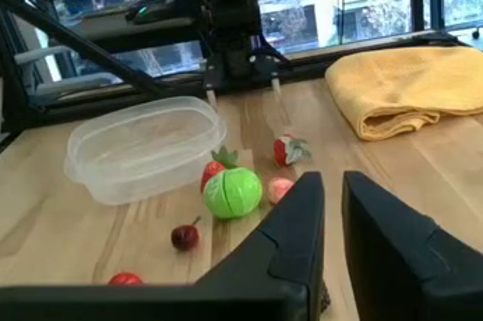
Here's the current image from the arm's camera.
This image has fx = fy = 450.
To centre the container at pixel (140, 148), which direction would be counterproductive to pan, right or left? Answer: right
Would it be wrong to say the part of the container at pixel (140, 148) is in the right half of the picture? Answer: yes
